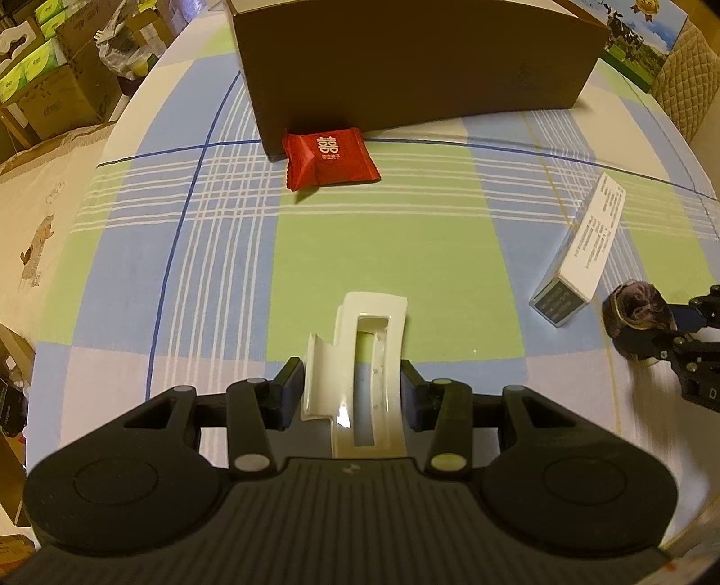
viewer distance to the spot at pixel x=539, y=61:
21.0 cm
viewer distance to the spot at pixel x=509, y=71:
21.6 cm
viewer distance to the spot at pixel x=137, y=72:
65.7 cm
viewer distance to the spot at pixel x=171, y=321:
18.4 cm
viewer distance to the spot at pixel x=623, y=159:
25.7 cm
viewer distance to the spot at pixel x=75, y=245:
20.6 cm
